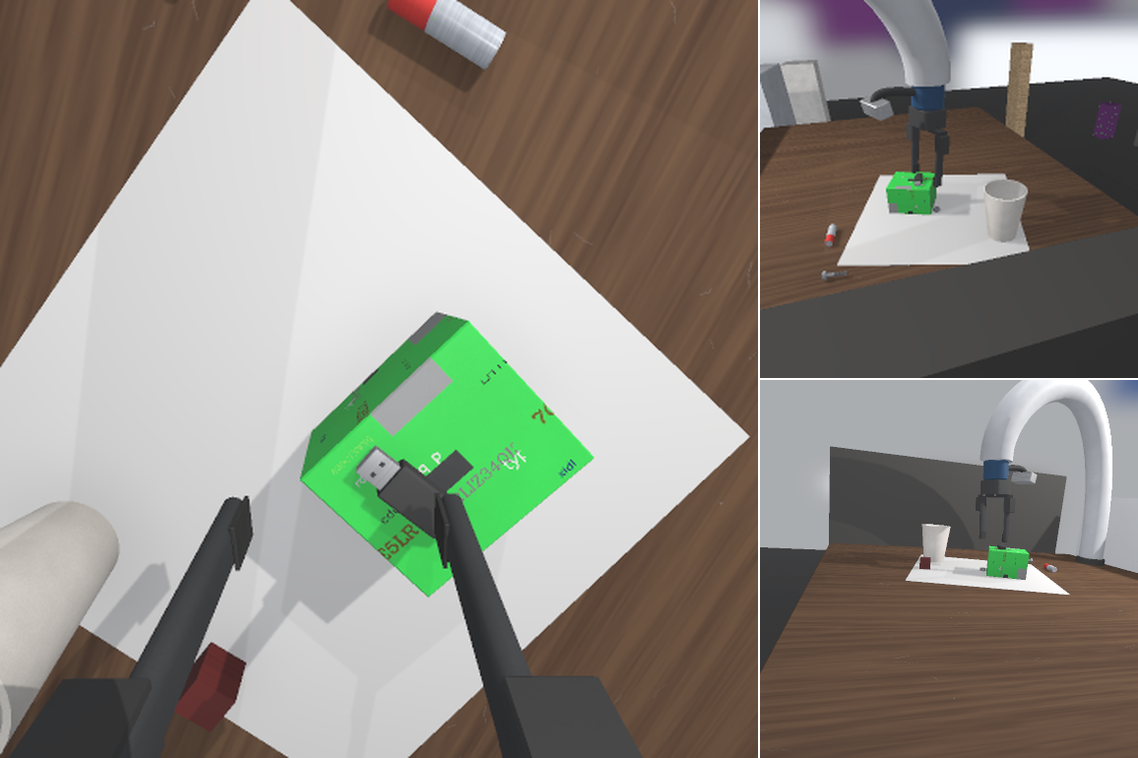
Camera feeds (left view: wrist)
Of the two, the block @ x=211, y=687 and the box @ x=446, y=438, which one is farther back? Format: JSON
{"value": "block"}
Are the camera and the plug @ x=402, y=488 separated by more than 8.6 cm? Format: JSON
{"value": true}
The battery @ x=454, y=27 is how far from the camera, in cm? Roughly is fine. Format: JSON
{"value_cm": 18}
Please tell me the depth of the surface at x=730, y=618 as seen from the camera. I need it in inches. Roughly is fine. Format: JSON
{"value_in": 11}
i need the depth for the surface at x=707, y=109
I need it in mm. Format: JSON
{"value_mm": 209}
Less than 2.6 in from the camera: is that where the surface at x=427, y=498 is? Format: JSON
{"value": false}
